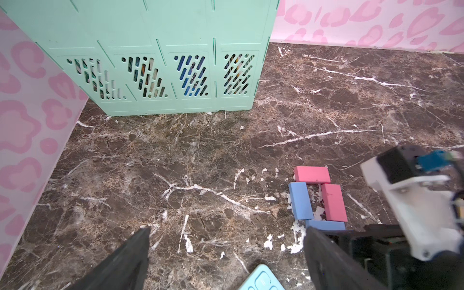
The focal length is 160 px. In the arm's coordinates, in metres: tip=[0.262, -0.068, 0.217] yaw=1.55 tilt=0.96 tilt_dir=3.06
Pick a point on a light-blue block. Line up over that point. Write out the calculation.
Light-blue block: pixel (261, 280)
Spot straight below the gripper: (216, 236)
Offset right in the picture ≈ 0.068 m
Offset up in the picture ≈ -0.055 m
Picture right, in the arm's axes = (cos(yaw), sin(yaw)) = (cos(1.55), sin(1.55)) = (0.021, 1.000)
Picture up, in the arm's axes = (-sin(yaw), cos(yaw)) = (-1.000, 0.021)
Move = offset right · picture right + offset up · picture up = 0.068 · (0.021, 1.000) + (-0.055) · (-1.000, 0.021) = (0.056, 0.067) m
Goal = tip + move = (0.262, -0.068) + (0.056, 0.067) = (0.318, -0.001) m
Distance to move = √(0.056² + 0.067²) = 0.087 m
Lined up before moving (within 0.02 m)? 0.087 ≥ 0.02, so no
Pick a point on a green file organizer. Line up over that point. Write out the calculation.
Green file organizer: pixel (153, 56)
Spot straight below the gripper: (216, 236)
Offset right in the picture ≈ -0.109 m
Offset up in the picture ≈ 0.230 m
Picture right, in the arm's axes = (cos(yaw), sin(yaw)) = (cos(1.55), sin(1.55)) = (0.021, 1.000)
Picture up, in the arm's axes = (-sin(yaw), cos(yaw)) = (-1.000, 0.021)
Move = offset right · picture right + offset up · picture up = -0.109 · (0.021, 1.000) + 0.230 · (-1.000, 0.021) = (-0.232, -0.104) m
Goal = tip + move = (0.262, -0.068) + (-0.232, -0.104) = (0.030, -0.172) m
Distance to move = √((-0.232)² + (-0.104)²) = 0.254 m
Lined up before moving (within 0.02 m)? 0.254 ≥ 0.02, so no
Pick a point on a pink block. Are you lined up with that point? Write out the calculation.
Pink block: pixel (334, 204)
Spot straight below the gripper: (216, 236)
Offset right in the picture ≈ 0.206 m
Offset up in the picture ≈ 0.046 m
Picture right, in the arm's axes = (cos(yaw), sin(yaw)) = (cos(1.55), sin(1.55)) = (0.021, 1.000)
Picture up, in the arm's axes = (-sin(yaw), cos(yaw)) = (-1.000, 0.021)
Move = offset right · picture right + offset up · picture up = 0.206 · (0.021, 1.000) + 0.046 · (-1.000, 0.021) = (-0.042, 0.207) m
Goal = tip + move = (0.262, -0.068) + (-0.042, 0.207) = (0.220, 0.139) m
Distance to move = √((-0.042)² + 0.207²) = 0.211 m
Lined up (within 0.02 m)? 0.211 ≥ 0.02, so no
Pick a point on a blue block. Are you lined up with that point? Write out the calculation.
Blue block: pixel (302, 207)
Spot straight below the gripper: (216, 236)
Offset right in the picture ≈ 0.147 m
Offset up in the picture ≈ 0.041 m
Picture right, in the arm's axes = (cos(yaw), sin(yaw)) = (cos(1.55), sin(1.55)) = (0.021, 1.000)
Picture up, in the arm's axes = (-sin(yaw), cos(yaw)) = (-1.000, 0.021)
Move = offset right · picture right + offset up · picture up = 0.147 · (0.021, 1.000) + 0.041 · (-1.000, 0.021) = (-0.038, 0.148) m
Goal = tip + move = (0.262, -0.068) + (-0.038, 0.148) = (0.224, 0.080) m
Distance to move = √((-0.038)² + 0.148²) = 0.153 m
Lined up (within 0.02 m)? 0.153 ≥ 0.02, so no
